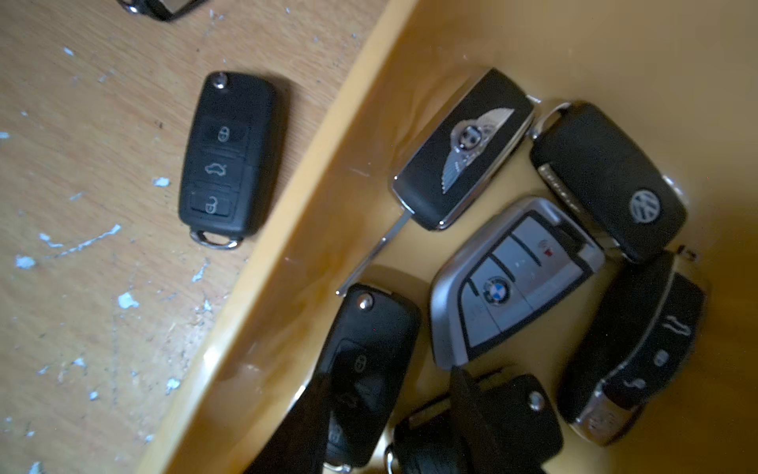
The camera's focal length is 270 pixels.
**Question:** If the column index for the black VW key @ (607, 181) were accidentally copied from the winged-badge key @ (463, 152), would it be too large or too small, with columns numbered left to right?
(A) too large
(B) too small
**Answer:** (B) too small

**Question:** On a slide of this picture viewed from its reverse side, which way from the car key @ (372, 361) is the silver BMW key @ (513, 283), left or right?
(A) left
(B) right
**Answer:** (A) left

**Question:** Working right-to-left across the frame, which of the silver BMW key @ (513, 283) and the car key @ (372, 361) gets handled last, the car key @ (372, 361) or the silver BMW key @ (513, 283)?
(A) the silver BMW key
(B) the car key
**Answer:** (B) the car key

